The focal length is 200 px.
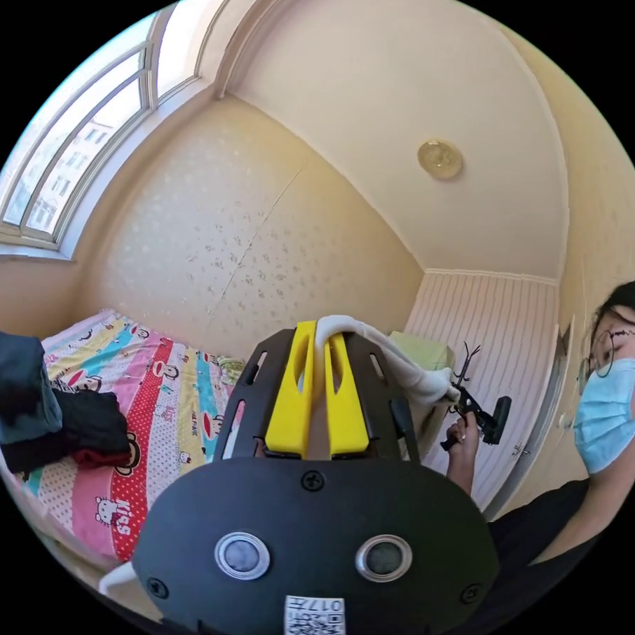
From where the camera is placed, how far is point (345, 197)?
2065 millimetres

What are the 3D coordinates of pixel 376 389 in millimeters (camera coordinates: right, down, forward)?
(25, 30, 78)

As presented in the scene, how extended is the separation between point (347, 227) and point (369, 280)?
728mm

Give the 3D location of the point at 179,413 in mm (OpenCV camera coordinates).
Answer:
(-770, 520, 861)

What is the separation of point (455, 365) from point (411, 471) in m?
2.920

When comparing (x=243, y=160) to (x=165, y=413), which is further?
(x=243, y=160)

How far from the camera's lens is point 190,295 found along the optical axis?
1.619 meters

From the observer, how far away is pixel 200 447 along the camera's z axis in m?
0.740

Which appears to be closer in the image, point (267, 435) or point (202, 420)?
point (267, 435)

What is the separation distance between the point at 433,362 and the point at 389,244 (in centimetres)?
171.4

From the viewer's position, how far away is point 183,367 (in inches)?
51.60

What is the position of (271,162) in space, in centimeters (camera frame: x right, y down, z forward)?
(-47.0, -156.4, 161.7)

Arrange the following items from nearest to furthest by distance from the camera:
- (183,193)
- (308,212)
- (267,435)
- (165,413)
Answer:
(267,435)
(165,413)
(183,193)
(308,212)

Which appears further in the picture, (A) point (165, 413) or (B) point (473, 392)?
(B) point (473, 392)

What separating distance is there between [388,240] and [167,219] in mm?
2577

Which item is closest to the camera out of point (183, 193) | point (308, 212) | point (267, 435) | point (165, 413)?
point (267, 435)

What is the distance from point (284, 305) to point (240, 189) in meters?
1.252

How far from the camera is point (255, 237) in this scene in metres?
1.772

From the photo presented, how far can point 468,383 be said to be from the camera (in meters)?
2.071

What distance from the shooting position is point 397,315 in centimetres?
292.1

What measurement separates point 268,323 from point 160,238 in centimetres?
135.8

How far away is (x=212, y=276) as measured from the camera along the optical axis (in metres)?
1.680

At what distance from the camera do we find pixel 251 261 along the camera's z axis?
71.42 inches
